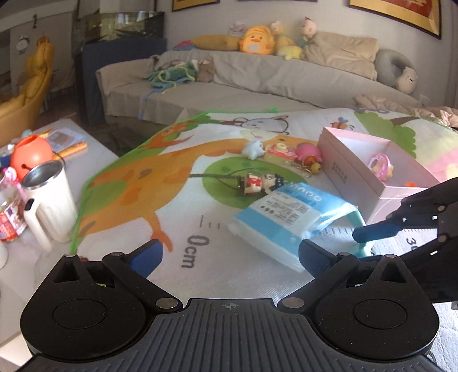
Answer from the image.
Suppose the image is mirrored across its horizontal midline. Is the pink open box at 381,169 then right or left of centre?
Answer: right
If this photo were flipped top-to-bottom, would the white mug be to the right or left of the pink keychain toy at 309,156?
Answer: left
After mirroring the image left-to-right, is the pink open box at 381,169 on the left or right side?
Answer: left
Cutting the print down the middle and keeping only the left piece, would you still have most of the white mug?
Answer: yes
